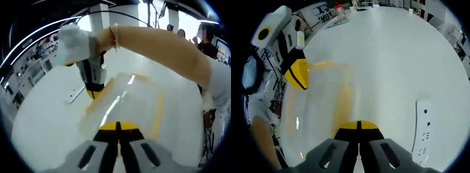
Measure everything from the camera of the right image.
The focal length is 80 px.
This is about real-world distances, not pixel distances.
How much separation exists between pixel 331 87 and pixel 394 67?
0.180m

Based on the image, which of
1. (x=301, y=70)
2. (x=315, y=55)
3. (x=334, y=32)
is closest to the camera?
(x=301, y=70)

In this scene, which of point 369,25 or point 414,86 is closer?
point 414,86

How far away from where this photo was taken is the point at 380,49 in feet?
0.726

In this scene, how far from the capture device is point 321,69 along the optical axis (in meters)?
0.240

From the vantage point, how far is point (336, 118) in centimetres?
16.5

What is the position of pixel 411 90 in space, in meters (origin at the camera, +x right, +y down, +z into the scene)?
(0.128, 0.007, 0.153)

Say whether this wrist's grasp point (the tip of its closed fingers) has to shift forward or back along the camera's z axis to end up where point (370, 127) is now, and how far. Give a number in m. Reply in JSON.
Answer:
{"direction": "back", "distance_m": 0.041}

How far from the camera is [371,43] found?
243 mm

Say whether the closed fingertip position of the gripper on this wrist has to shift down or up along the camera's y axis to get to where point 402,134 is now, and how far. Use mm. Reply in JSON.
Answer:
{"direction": "down", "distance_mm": 46}

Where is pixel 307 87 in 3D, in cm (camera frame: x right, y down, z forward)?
(-8.7, 0.0, 10.9)

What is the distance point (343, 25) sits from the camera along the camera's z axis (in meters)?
0.393

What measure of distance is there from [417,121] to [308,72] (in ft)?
1.259

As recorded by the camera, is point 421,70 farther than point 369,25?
No

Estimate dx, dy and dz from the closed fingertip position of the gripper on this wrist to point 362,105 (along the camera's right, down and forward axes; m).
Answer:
(-0.004, -0.016, 0.039)

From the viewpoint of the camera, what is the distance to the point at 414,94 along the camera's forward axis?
0.484 feet

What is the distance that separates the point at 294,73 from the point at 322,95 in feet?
0.393

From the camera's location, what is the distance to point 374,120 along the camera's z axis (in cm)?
14.8

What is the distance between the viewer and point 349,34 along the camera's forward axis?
302 mm

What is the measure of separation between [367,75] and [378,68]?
0.122 feet

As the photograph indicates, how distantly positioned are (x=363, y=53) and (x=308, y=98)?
232 millimetres

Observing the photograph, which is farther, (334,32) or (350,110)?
(334,32)

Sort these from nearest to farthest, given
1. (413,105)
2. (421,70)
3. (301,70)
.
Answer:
(301,70), (413,105), (421,70)

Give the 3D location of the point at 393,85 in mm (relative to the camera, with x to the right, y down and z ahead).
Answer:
(82, -5, 168)

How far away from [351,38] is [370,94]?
0.266m

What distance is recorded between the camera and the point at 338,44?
0.283m

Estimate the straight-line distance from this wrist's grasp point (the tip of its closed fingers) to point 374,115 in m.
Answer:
0.033
